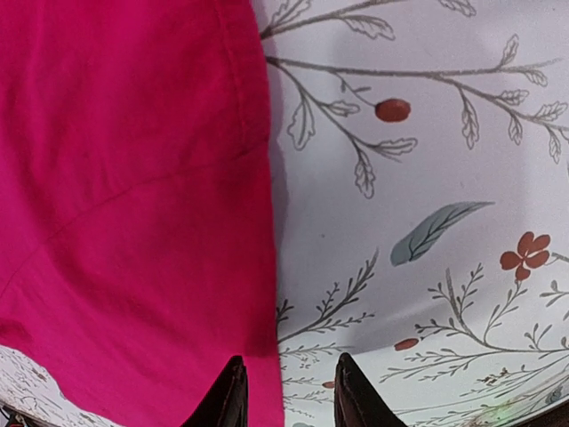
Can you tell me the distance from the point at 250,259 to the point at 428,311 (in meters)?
0.06

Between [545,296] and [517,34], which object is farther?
[545,296]

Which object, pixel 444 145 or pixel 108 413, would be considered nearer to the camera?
pixel 444 145

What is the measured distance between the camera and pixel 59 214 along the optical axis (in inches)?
3.28

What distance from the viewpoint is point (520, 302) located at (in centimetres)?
8.1

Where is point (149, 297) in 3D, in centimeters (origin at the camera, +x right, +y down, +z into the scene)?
(-4.7, 2.9, 9.4)

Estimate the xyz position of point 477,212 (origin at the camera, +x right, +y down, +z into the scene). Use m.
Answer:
(0.051, 0.000, 0.070)

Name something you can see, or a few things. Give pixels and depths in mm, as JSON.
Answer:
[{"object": "red garment", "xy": [134, 222], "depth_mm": 81}]

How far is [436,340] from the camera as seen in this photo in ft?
0.30

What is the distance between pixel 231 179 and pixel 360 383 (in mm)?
64

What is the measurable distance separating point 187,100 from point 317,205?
40mm

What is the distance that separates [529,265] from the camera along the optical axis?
2.94 inches

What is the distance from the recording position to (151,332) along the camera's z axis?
10.3 cm

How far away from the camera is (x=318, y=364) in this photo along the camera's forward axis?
0.10 meters

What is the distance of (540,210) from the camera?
0.07 meters

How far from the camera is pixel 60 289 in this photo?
102 millimetres

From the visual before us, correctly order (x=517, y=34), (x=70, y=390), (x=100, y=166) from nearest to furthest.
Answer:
(x=517, y=34) → (x=100, y=166) → (x=70, y=390)

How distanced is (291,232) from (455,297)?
5.6 centimetres
